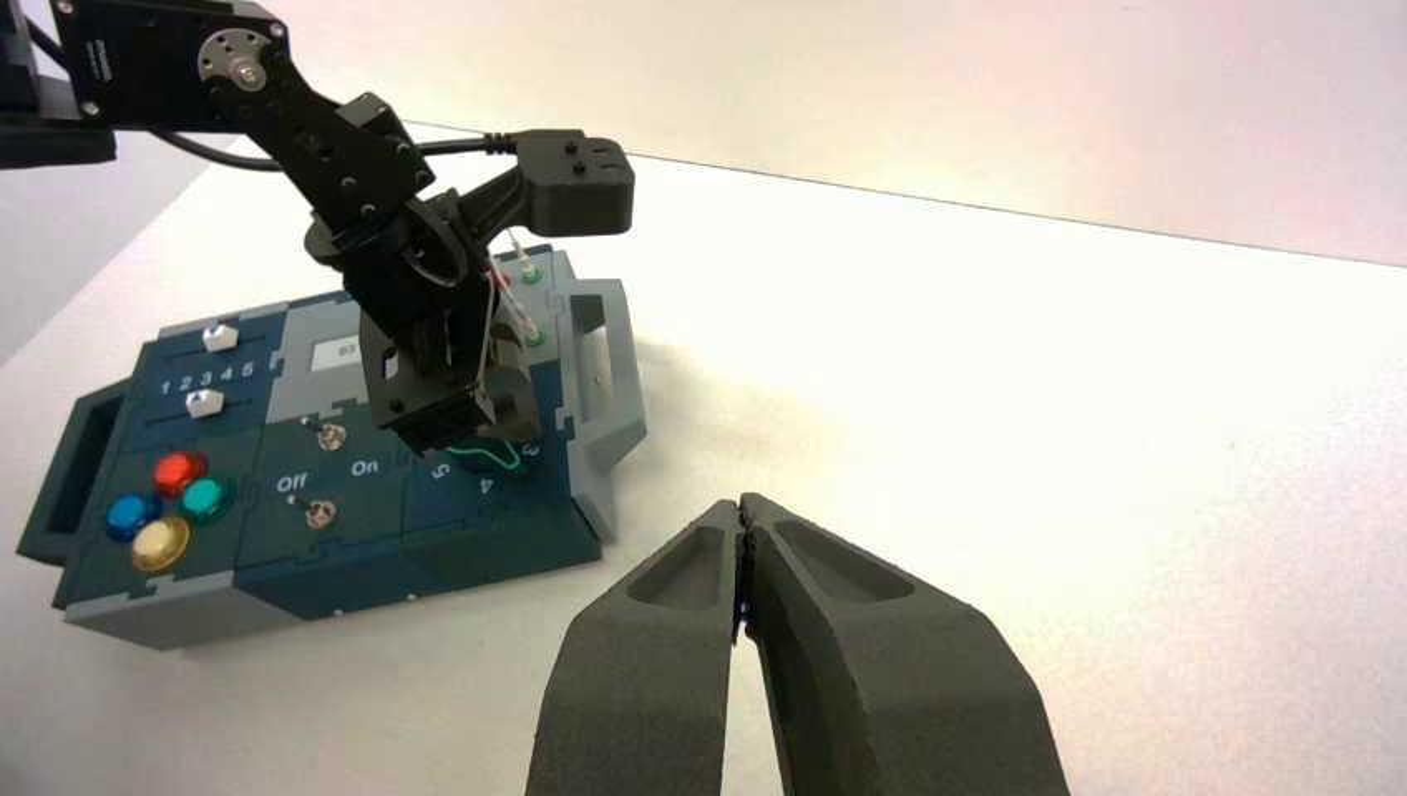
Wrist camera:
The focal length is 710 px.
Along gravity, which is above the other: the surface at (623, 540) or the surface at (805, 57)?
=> The surface at (805, 57).
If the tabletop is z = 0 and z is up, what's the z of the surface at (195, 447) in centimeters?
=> 9 cm.
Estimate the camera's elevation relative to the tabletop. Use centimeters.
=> 44 cm.
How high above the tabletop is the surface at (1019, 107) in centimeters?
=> 9 cm.
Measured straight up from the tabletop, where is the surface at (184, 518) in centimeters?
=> 9 cm.
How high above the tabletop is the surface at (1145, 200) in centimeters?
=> 3 cm.
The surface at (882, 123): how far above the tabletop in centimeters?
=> 7 cm.
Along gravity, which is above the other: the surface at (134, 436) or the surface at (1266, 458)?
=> The surface at (134, 436).
